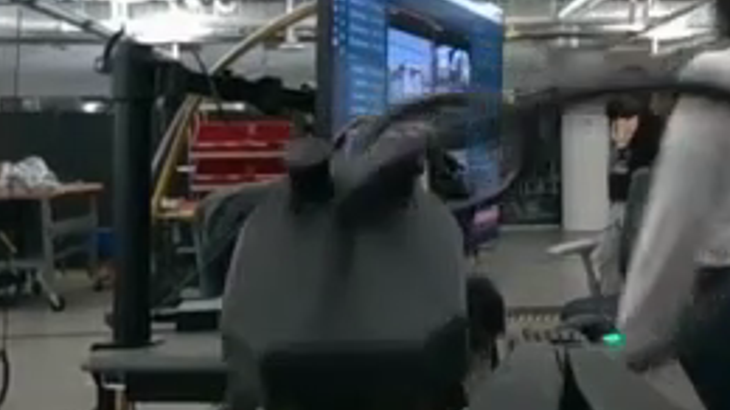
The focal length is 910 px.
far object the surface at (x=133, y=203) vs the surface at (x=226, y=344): the surface at (x=133, y=203)
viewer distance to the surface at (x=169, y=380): 4 feet
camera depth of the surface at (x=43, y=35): 18 feet
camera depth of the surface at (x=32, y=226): 19 feet
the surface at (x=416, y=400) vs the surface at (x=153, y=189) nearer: the surface at (x=416, y=400)
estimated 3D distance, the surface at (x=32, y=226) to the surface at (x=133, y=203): 16 feet
